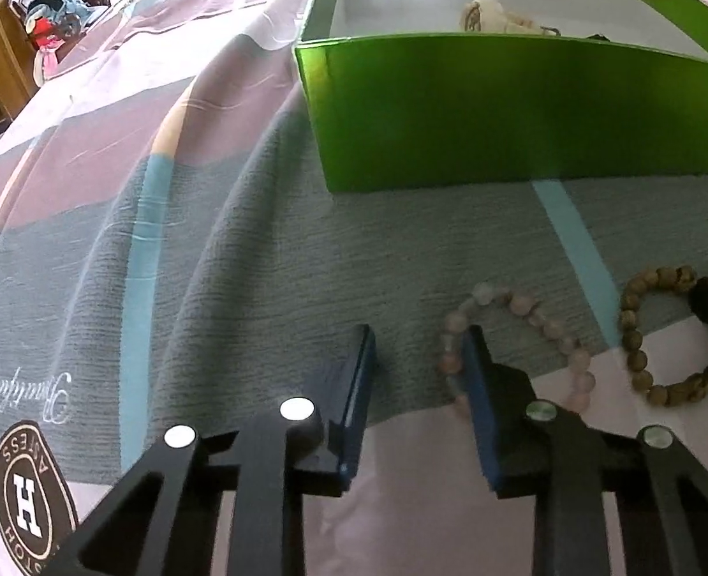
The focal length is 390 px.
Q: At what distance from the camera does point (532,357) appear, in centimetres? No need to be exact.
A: ~12 cm
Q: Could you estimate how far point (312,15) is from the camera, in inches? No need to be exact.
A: ~5 in
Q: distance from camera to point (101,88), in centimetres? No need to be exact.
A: ~29 cm
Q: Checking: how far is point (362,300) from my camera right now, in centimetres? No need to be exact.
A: ~14 cm
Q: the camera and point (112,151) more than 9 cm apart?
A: Yes
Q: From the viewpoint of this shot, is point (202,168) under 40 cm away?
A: Yes
